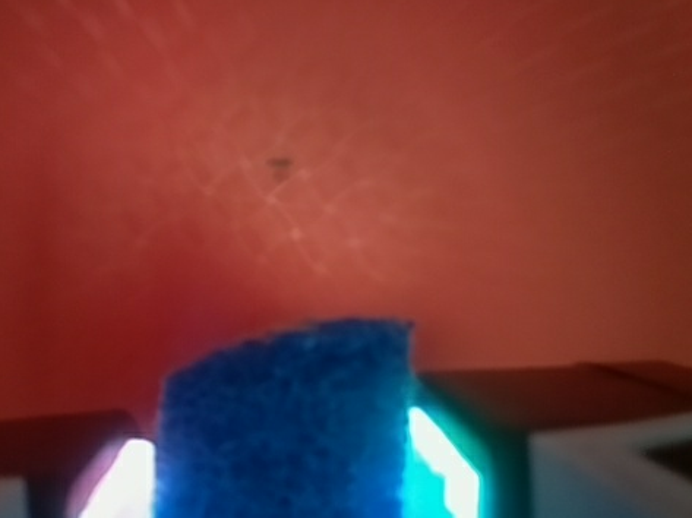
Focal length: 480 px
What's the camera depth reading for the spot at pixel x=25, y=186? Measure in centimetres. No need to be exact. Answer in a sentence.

The depth is 9 cm.

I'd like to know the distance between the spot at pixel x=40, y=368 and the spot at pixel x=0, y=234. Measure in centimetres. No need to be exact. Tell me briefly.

Estimated: 3 cm.

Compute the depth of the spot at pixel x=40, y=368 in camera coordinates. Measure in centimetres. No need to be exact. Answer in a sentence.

I'd say 9 cm.

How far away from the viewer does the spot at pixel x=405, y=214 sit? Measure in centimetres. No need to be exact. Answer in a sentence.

The spot at pixel x=405, y=214 sits about 11 cm away.

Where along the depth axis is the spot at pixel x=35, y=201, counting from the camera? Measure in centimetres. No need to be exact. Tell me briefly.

Depth: 9 cm.

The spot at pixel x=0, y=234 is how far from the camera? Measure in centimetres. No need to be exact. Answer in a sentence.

The depth is 9 cm.

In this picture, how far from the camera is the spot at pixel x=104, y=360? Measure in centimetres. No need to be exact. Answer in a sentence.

It's roughly 9 cm from the lens.

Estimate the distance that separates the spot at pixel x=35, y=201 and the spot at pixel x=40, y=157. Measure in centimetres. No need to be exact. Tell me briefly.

About 1 cm apart.

